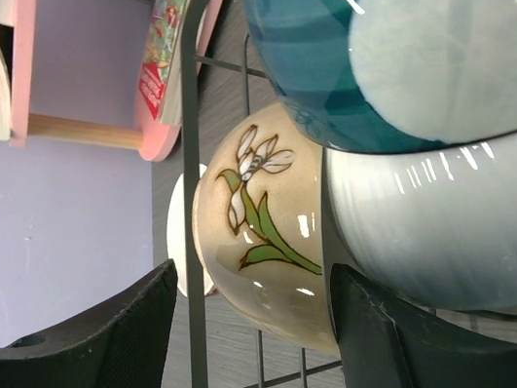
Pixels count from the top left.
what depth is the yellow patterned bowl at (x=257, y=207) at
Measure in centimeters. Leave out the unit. 12.8
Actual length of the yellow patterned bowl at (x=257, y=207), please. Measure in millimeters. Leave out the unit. 84
